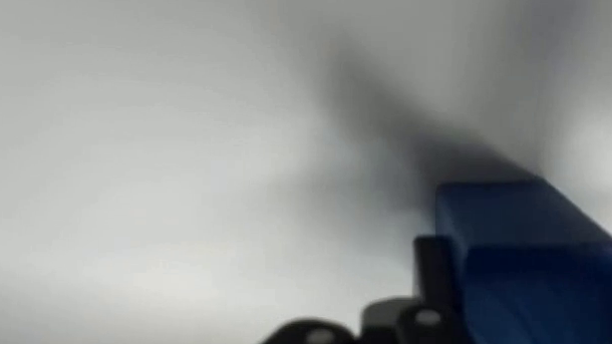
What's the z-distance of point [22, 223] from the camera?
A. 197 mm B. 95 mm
A
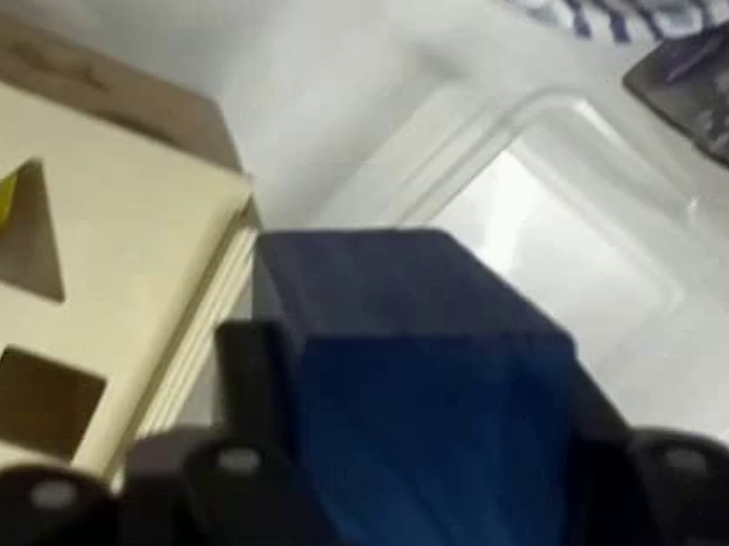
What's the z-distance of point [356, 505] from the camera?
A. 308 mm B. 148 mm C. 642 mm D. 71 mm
B
